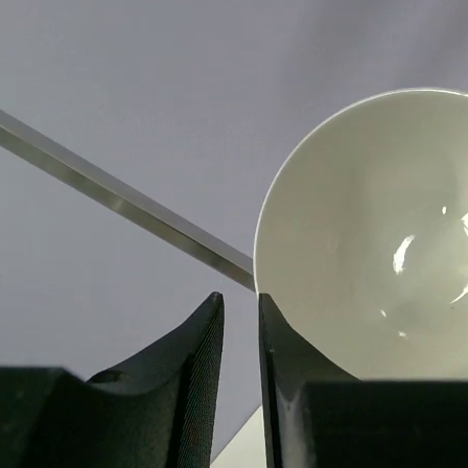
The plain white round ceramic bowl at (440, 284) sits 0.09 metres from the gripper's fingertips.
